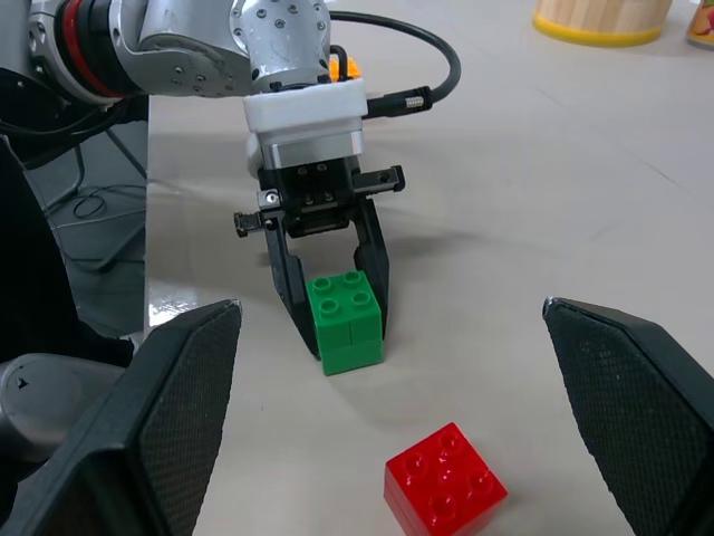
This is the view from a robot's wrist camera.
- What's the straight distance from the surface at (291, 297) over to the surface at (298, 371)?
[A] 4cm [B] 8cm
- [A] 4cm
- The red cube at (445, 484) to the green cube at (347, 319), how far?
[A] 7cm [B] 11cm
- [A] 7cm
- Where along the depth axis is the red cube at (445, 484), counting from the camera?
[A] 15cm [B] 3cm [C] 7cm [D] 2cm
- [A] 15cm
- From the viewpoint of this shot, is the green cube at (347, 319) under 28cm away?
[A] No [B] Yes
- [B] Yes
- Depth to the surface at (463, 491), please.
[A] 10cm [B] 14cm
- [B] 14cm
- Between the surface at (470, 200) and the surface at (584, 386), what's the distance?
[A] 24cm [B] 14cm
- [A] 24cm
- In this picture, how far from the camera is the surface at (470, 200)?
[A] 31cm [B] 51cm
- [A] 31cm
